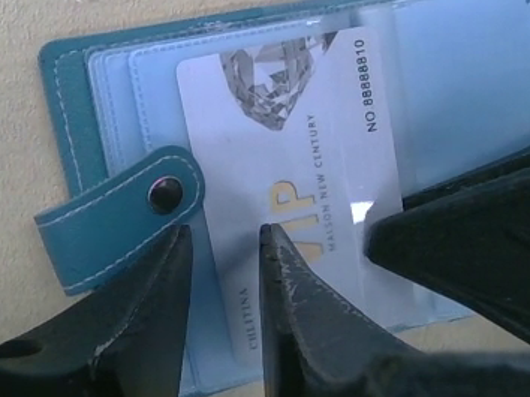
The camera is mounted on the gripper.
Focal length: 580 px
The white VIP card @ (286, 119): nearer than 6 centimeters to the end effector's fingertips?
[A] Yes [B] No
[A] Yes
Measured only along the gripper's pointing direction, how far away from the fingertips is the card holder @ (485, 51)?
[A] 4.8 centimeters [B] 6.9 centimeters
[A] 4.8 centimeters
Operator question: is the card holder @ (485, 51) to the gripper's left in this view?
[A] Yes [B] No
[B] No
